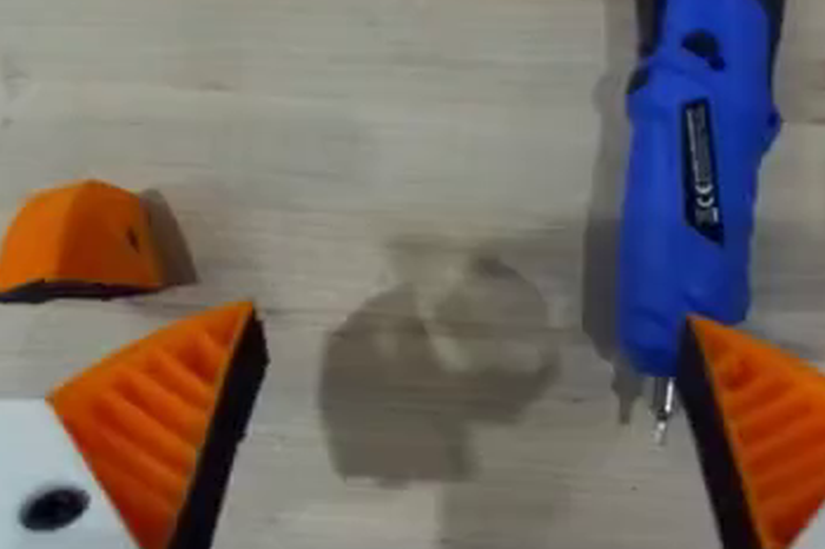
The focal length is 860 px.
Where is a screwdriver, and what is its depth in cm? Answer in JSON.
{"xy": [701, 97], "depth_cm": 30.0}
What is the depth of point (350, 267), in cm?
34.2
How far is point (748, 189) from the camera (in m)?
0.302
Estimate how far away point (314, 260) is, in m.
0.342
